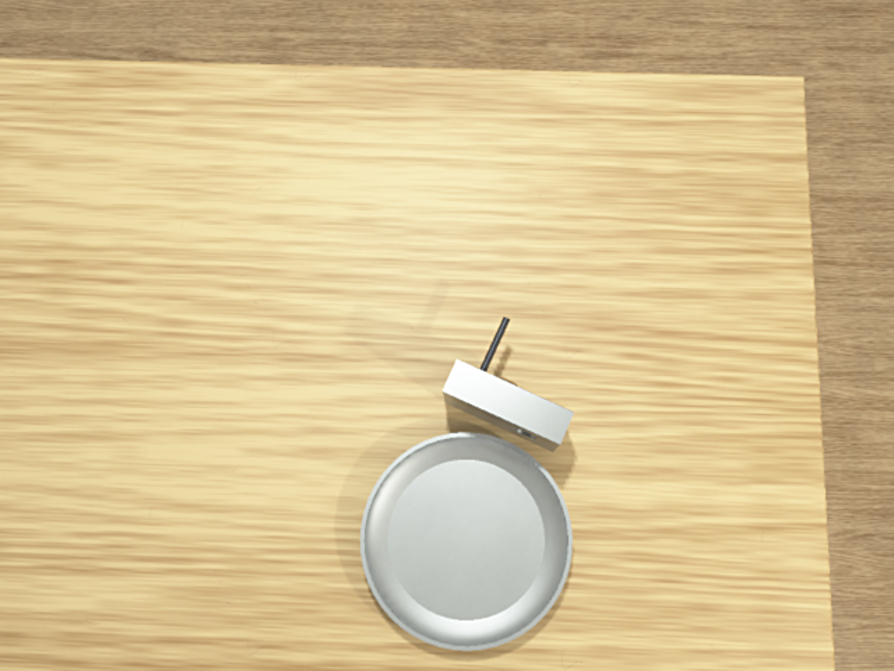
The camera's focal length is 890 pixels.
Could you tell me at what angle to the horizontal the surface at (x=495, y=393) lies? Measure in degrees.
roughly 0 degrees
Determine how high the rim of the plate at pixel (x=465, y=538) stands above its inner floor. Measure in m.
roughly 0.01 metres
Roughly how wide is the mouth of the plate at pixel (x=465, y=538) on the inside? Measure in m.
roughly 0.14 metres
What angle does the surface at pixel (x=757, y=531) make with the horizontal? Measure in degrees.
roughly 0 degrees
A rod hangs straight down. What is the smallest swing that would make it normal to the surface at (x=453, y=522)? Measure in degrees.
roughly 0 degrees
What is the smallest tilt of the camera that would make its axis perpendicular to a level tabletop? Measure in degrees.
roughly 13 degrees
